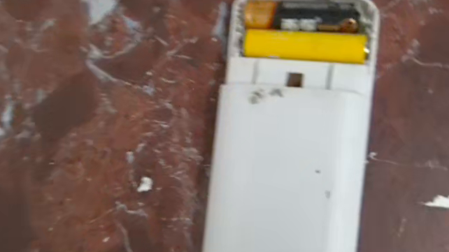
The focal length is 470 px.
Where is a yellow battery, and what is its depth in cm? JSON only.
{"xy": [263, 43], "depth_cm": 17.2}
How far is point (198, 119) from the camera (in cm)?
19.1
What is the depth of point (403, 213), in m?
0.17
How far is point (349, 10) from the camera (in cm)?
16.6
